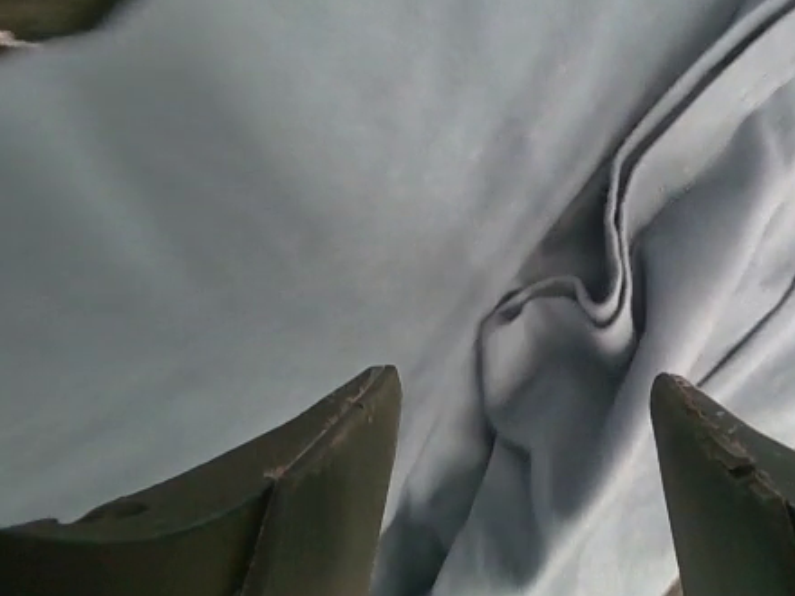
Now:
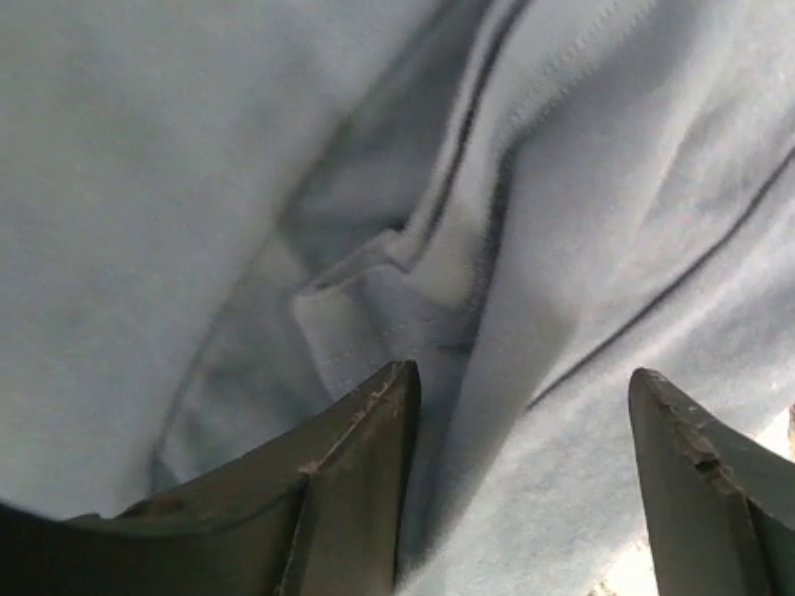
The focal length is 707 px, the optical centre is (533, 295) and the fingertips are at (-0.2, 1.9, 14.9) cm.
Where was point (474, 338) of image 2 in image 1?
[620, 383]
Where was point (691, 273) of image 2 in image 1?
[753, 333]
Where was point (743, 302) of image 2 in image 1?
[782, 354]
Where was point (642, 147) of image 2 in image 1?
[733, 234]
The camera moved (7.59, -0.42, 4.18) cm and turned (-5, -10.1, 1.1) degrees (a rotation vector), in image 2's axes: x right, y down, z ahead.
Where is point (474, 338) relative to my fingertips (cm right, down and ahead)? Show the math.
Same point in image 1: (620, 383)
Lens distortion: small
Corrected for the turn = (620, 383) rotated by (5, 10.1, -1.1) degrees = (751, 320)
Disparity in x = 751 − 474 = 277 px
Pixels from centre = 751 − 533 = 218 px
Depth = (focal length × move right − pixels from centre × move ahead) / disparity = (707 × 7.59 − 218 × 4.18) / 277 = (5366.13 − 911.24) / 277 = 4454.89 / 277 = 16.1 cm
Right of the camera = (x − centre x) × depth / focal length = (474 − 533) × 16.1 / 707 = -1.3 cm
Down from the camera = (y − centre y) × depth / focal length = (338 − 295) × 16.1 / 707 = 1.0 cm
From the fingertips = (right, down, depth) − fingertips = (-1.3, 1.0, 16.1) − (-0.2, 1.9, 14.9) = (-1.1, -0.9, 1.2) cm
Between the fingers? maybe
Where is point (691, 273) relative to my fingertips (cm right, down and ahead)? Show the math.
Same point in image 1: (753, 333)
Lens distortion: small
Corrected for the turn = (753, 333) rotated by (5, 10.1, -1.1) degrees = (899, 266)
Disparity in x = 899 − 691 = 208 px
Pixels from centre = 899 − 533 = 366 px
Depth = (focal length × move right − pixels from centre × move ahead) / disparity = (707 × 7.59 − 366 × 4.18) / 208 = (5366.13 − 1529.88) / 208 = 3836.25 / 208 = 18.4 cm
Right of the camera = (x − centre x) × depth / focal length = (691 − 533) × 18.4 / 707 = 4.1 cm
Down from the camera = (y − centre y) × depth / focal length = (273 − 295) × 18.4 / 707 = -0.6 cm
From the fingertips = (right, down, depth) − fingertips = (4.1, -0.6, 18.4) − (-0.2, 1.9, 14.9) = (4.3, -2.5, 3.5) cm
Between the fingers? no
